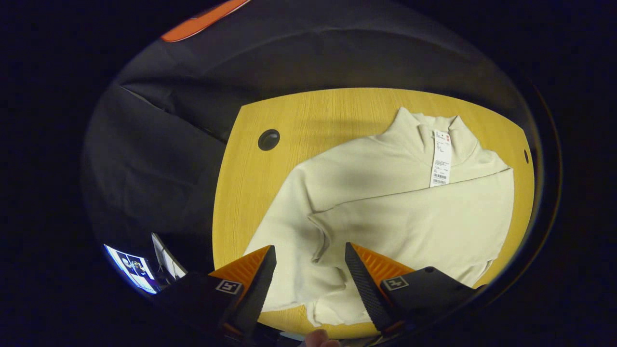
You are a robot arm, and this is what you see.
Question: Distance from camera to the table near column 250, row 193: does it exceed 40 cm? Answer yes or no.
Answer: no

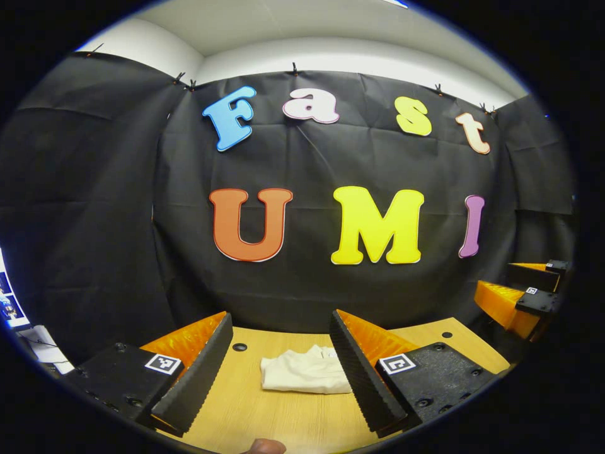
Question: Distance from camera to point column 290, row 170: does it exceed 80 cm? Answer yes or no.
Answer: no

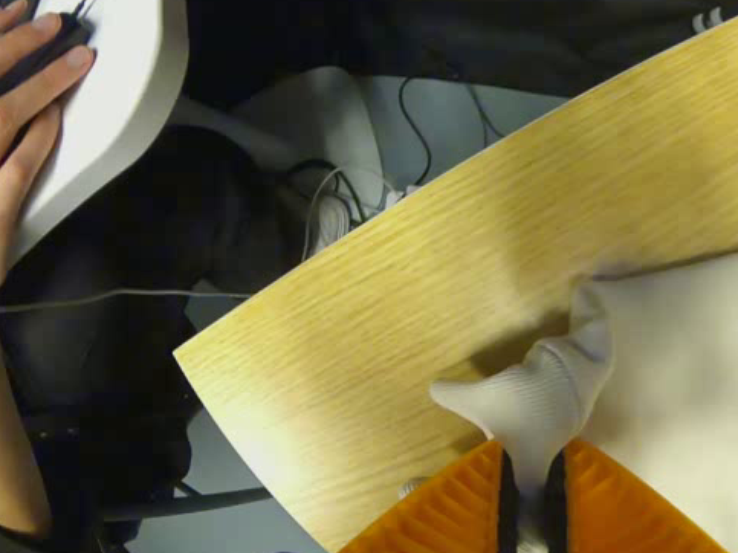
Question: Distance from camera to the wooden table near column 728, row 127: does it exceed 6 cm? Answer yes or no.
Answer: yes

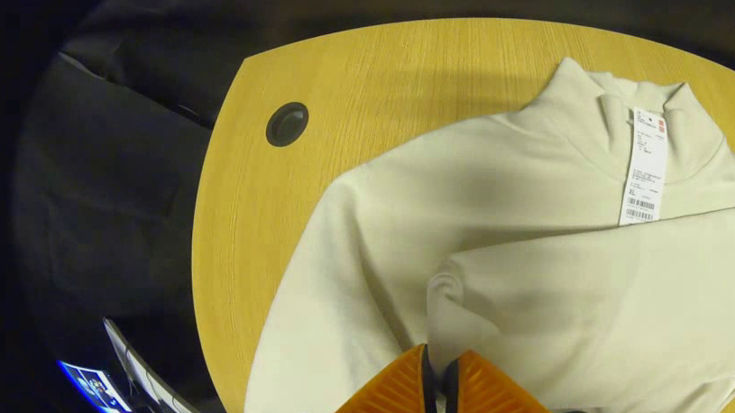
Question: Distance from camera to point column 309, row 296: does it exceed 37 cm? Answer yes or no.
Answer: no

